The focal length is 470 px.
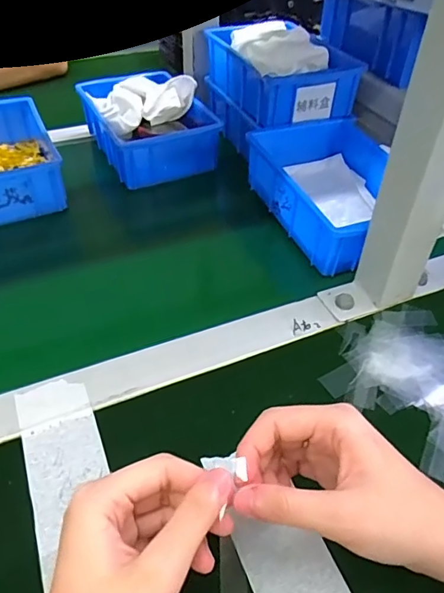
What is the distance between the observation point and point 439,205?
377 millimetres

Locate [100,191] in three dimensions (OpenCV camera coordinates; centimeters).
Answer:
(-18.8, -16.2, 73.6)

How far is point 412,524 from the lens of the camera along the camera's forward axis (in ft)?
0.72

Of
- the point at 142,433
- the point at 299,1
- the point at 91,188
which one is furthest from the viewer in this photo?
the point at 299,1

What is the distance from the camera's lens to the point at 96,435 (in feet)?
1.13

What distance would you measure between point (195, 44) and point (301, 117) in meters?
0.22

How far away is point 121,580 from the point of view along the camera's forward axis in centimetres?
19.9

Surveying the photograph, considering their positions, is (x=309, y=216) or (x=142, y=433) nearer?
(x=142, y=433)

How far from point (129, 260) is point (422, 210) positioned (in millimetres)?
622

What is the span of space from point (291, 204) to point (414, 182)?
0.16 meters

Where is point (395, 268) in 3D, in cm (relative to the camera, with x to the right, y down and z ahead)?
(15.0, -2.4, 40.9)

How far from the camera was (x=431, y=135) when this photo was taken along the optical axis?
0.33 meters

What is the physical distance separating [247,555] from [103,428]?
135mm

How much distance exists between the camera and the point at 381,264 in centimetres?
41.7

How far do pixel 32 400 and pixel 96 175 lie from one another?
453 mm

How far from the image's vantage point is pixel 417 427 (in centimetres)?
34.9

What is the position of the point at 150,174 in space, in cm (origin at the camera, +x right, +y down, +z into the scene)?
(-8.8, -15.0, 58.3)

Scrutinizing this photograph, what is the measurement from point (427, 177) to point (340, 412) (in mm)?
199

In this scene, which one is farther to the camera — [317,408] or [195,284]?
[195,284]

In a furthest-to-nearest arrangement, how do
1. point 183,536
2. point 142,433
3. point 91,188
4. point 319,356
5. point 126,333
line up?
point 126,333, point 91,188, point 319,356, point 142,433, point 183,536

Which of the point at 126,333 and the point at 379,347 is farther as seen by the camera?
the point at 126,333

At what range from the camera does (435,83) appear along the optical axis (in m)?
0.31

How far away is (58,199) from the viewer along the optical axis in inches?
21.44
